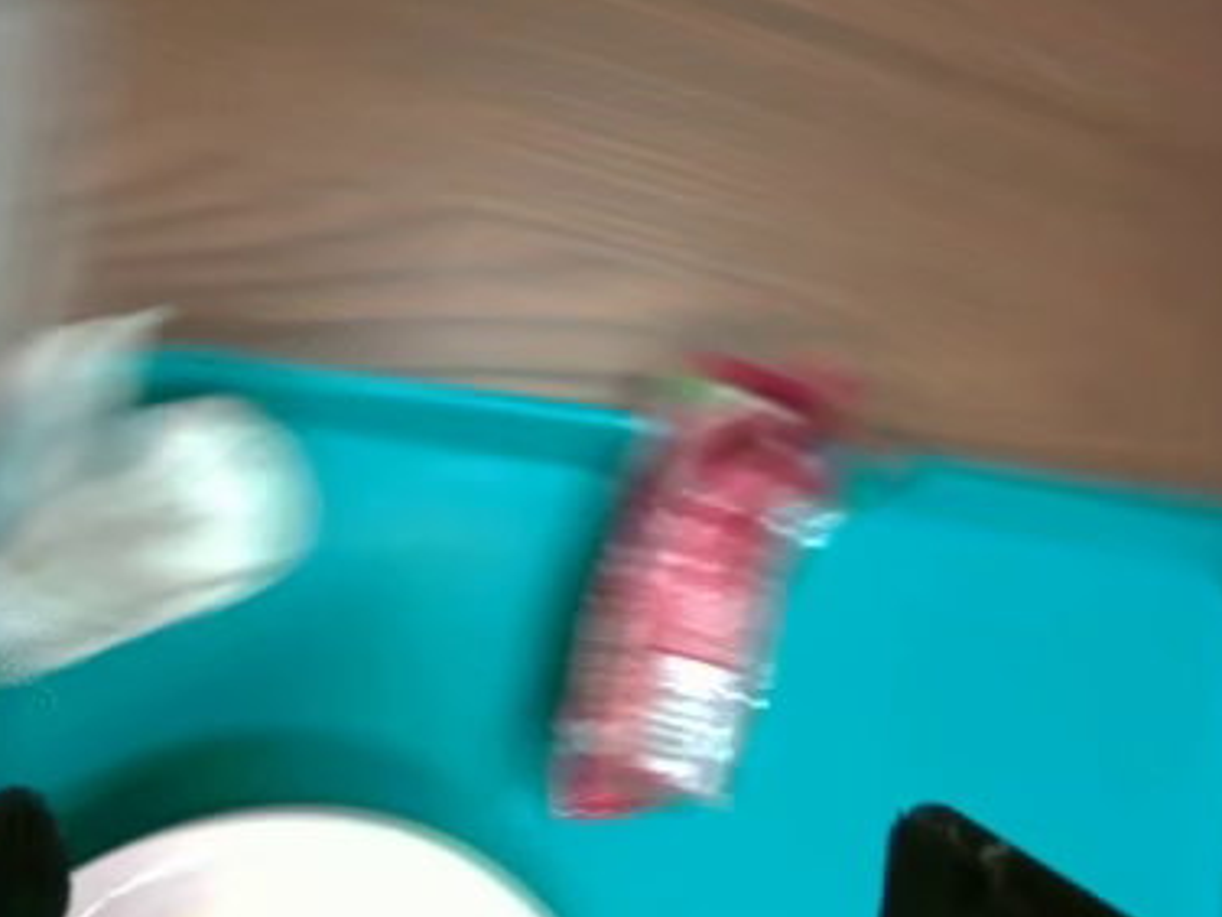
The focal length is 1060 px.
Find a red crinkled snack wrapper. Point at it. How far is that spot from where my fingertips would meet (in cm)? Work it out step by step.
Where the fingertips would meet: at (466, 845), depth ≈ 9.5 cm
Red crinkled snack wrapper: at (729, 486), depth ≈ 29.1 cm
Ahead = object depth − fingertip depth = 29.1 − 9.5 = 19.6 cm
Right of the fingertips ≈ 7.0 cm
Down from the fingertips ≈ -3.0 cm
Total distance = √(ahead² + right² + down²) = √(19.6² + 7.0² + (-3.0)²) = 21.0 cm
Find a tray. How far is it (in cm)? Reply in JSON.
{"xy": [1054, 658], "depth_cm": 33.9}
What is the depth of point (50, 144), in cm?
28.1
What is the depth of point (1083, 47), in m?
0.347
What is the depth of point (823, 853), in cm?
32.1
